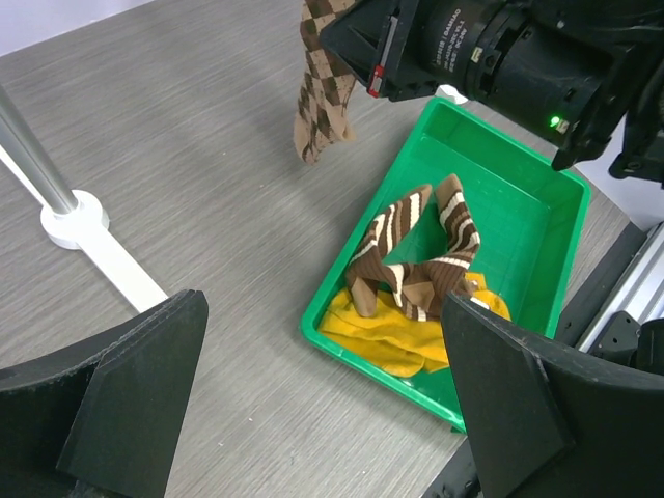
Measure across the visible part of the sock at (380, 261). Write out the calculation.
Actual size ≈ 13.1 cm
Endpoints: (366, 316), (396, 203)
Size in pixels = √((396 - 366)² + (316 - 203)²) = 117 px
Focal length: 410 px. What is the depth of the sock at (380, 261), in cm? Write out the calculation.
Distance from the camera = focal length · actual size / size in pixels = 410 · 13.1 / 117 = 45.9 cm
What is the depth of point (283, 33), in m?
0.609
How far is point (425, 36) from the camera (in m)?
0.237
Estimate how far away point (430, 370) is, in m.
0.438
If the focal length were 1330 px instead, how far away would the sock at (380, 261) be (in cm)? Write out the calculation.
Distance from the camera = focal length · actual size / size in pixels = 1330 · 13.1 / 117 = 148.9 cm
